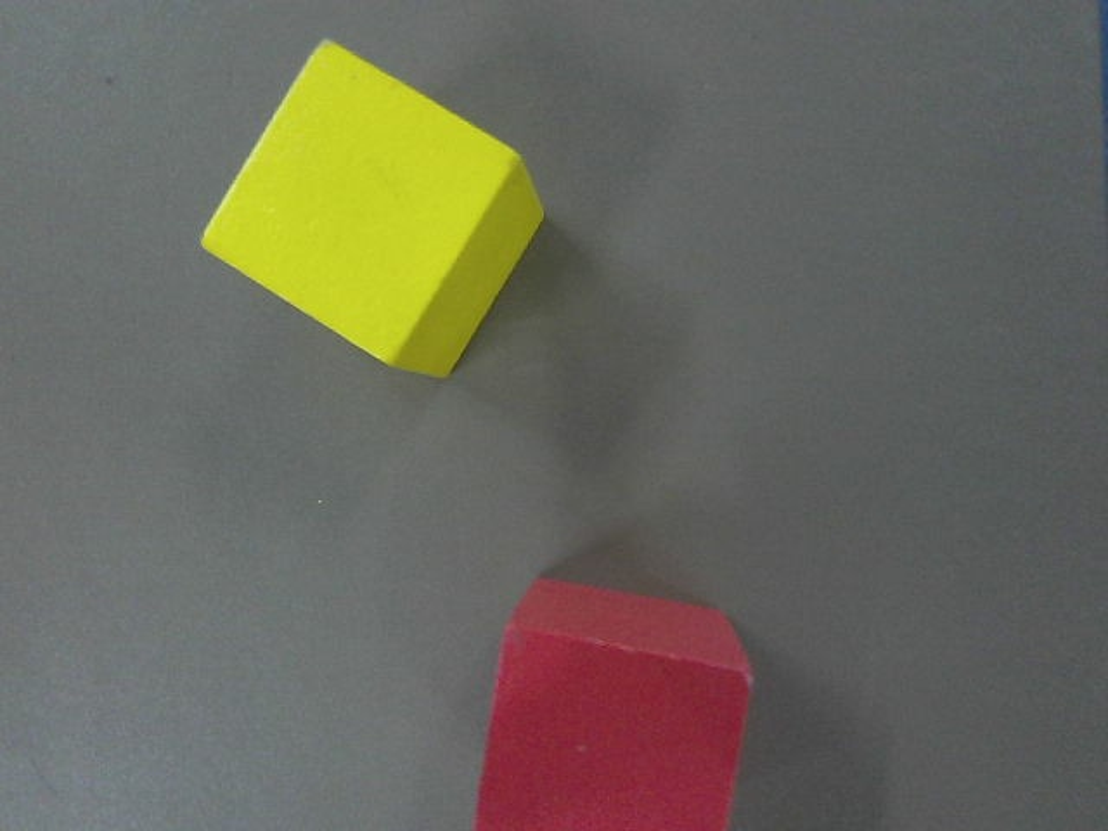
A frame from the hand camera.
### Sweeping the gripper from the image's left edge toward its right edge, which object does it meet first, the red block near [620, 688] or the yellow block near [374, 208]?
the yellow block

### In this photo, which way should my eyes move to go from the yellow block near [374, 208] to the red block near [620, 688], left or right?
right

